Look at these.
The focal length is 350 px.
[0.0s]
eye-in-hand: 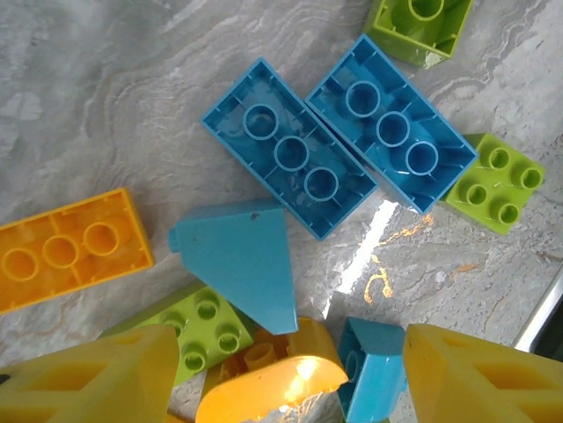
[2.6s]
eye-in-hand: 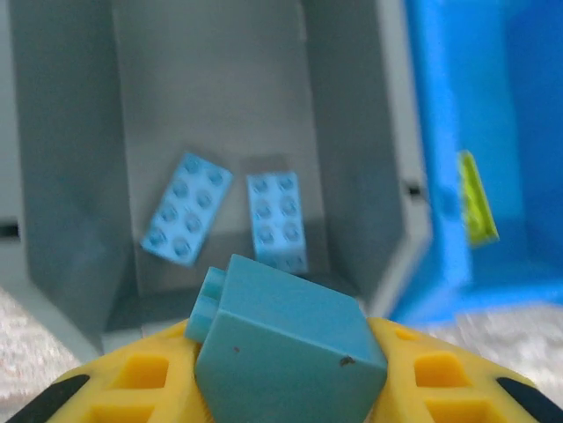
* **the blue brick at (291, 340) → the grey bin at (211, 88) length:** 21 cm.
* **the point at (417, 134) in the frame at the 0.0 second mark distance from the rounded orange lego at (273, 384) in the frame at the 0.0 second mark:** 12 cm.
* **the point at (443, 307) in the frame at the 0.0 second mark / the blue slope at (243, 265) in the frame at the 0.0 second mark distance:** 11 cm.
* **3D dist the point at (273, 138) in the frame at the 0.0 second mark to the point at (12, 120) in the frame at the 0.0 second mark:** 11 cm.
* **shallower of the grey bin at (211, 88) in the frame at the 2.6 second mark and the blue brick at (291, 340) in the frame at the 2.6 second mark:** The blue brick.
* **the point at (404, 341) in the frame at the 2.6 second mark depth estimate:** 8 cm.
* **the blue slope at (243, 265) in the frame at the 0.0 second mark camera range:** 12 cm.
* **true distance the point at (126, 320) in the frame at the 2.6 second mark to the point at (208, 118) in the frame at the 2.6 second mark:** 14 cm.
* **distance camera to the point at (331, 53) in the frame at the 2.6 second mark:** 20 cm.
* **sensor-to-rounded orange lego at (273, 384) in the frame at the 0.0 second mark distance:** 13 cm.
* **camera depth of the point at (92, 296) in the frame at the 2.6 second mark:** 16 cm.
